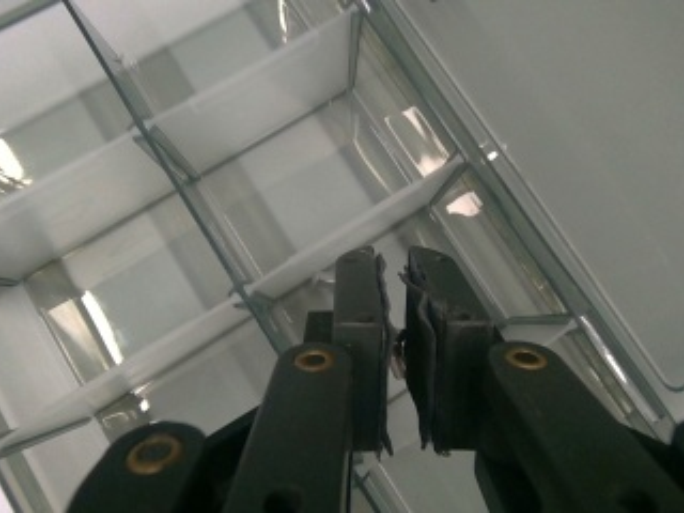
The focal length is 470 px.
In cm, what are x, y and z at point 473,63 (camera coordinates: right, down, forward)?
(4.4, -6.4, 15.3)

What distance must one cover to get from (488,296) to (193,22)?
0.455 ft

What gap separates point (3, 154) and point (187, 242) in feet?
0.222

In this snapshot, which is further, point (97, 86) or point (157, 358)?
point (97, 86)

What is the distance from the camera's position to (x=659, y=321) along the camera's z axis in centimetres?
14.7

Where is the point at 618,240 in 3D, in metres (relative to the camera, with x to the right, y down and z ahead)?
(0.091, -0.005, 0.150)

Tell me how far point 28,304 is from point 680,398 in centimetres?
20.8

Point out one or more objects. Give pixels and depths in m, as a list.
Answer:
- lid [623, 182]: 0.153 m
- divider [129, 184]: 0.133 m

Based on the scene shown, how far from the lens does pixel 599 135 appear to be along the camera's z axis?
15.5cm

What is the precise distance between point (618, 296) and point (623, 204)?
31 millimetres

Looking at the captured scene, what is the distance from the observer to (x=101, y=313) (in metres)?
0.147

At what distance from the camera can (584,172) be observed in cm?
15.3

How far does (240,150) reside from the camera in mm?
155

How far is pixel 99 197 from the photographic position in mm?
130

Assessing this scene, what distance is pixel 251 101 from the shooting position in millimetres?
129

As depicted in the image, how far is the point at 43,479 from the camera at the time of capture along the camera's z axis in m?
0.140

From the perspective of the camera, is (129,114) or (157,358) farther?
(129,114)
